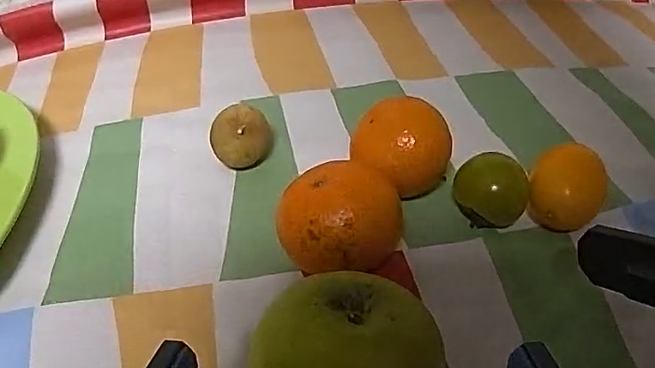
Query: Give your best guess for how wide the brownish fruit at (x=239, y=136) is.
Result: Approximately 2.6cm.
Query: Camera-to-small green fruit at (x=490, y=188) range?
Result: Approximately 18.9cm.
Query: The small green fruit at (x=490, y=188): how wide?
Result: Approximately 3.0cm.
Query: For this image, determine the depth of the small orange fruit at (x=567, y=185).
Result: Approximately 18.7cm.
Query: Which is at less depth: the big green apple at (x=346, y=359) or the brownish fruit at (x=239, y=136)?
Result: The big green apple.
